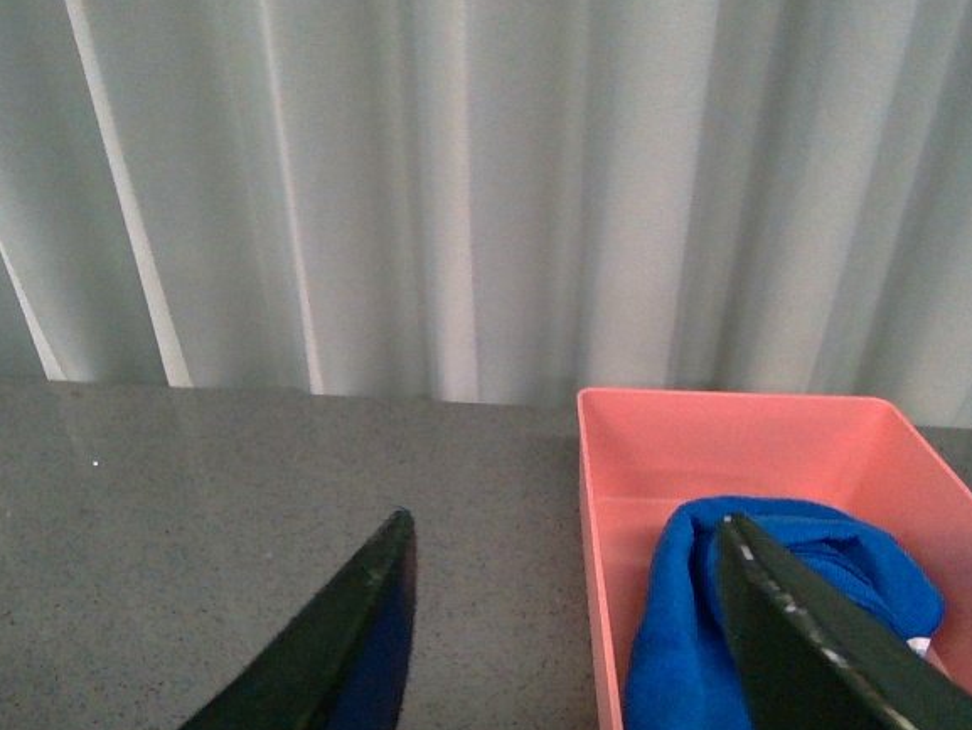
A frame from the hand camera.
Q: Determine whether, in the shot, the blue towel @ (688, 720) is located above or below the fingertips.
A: Below.
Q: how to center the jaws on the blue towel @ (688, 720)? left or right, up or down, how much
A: Right: 0.084 metres, down: 0.238 metres.
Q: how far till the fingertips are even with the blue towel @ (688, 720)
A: 0.123 metres.
